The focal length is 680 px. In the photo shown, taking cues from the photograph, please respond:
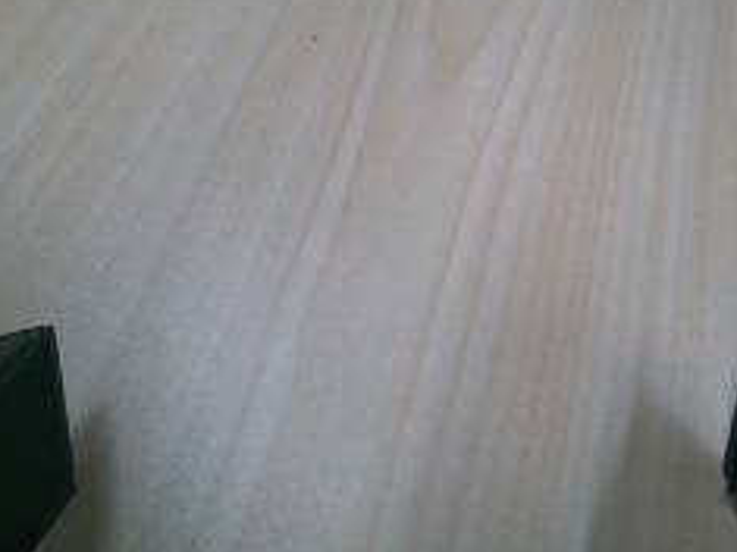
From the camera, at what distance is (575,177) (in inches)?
5.05

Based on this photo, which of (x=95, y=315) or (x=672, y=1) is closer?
(x=95, y=315)

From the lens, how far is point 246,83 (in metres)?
0.13

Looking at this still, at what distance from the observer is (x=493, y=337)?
111mm

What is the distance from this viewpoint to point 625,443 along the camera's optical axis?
0.10 meters

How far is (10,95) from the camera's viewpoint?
0.424ft

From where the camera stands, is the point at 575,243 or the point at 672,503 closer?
the point at 672,503

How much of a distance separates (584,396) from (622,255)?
0.092 ft

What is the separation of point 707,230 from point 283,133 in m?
0.08

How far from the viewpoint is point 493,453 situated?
0.10m

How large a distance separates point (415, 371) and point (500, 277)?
2.3 centimetres

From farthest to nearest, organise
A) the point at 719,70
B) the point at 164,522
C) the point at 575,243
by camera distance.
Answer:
1. the point at 719,70
2. the point at 575,243
3. the point at 164,522

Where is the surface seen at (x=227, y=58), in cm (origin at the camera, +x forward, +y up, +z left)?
(13.7, 4.4, 2.9)

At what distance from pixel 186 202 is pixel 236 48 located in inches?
1.51

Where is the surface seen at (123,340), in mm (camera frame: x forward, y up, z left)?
(107, -10, 39)

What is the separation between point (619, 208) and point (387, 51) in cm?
5.5

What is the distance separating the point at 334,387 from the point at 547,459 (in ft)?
0.11

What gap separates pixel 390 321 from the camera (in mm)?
111

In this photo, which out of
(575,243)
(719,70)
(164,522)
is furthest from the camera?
(719,70)

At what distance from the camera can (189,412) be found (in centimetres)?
10.2

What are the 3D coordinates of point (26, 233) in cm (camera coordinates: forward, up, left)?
(11.5, 0.7, 5.9)

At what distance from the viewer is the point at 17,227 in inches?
4.53
